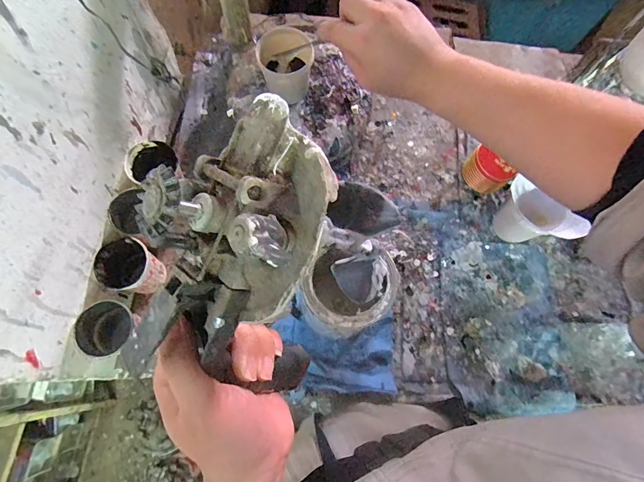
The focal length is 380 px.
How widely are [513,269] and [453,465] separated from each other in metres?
0.39

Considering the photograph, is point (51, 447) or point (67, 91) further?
point (51, 447)

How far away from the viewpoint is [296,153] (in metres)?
0.22

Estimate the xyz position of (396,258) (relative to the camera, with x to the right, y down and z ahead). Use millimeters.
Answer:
(117, 27, 596)

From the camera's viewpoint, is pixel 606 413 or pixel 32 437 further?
pixel 32 437

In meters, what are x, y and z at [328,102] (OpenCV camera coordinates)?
(0.010, -0.212, 0.582)

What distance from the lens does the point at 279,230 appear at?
19.9 cm

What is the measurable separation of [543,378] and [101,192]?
0.65 m

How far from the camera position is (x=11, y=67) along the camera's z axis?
32.6cm

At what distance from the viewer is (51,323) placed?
0.43m

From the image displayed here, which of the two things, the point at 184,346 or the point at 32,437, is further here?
the point at 32,437

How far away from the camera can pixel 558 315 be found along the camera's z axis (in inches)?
22.35

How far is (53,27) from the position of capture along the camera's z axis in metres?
0.36

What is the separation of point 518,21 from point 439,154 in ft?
3.31

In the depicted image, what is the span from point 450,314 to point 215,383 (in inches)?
16.63

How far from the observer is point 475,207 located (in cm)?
62.7

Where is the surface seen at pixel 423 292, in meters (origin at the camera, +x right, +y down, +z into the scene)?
(0.156, 0.079, 0.579)

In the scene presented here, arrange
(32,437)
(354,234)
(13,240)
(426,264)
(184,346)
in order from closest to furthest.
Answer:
(184,346) < (354,234) < (13,240) < (426,264) < (32,437)

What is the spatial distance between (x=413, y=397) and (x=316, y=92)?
0.47 meters

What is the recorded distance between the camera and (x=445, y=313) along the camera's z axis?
0.57 metres

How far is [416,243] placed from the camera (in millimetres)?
604

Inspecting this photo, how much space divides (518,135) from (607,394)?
16.16 inches

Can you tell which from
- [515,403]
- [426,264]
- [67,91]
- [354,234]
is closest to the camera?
[354,234]
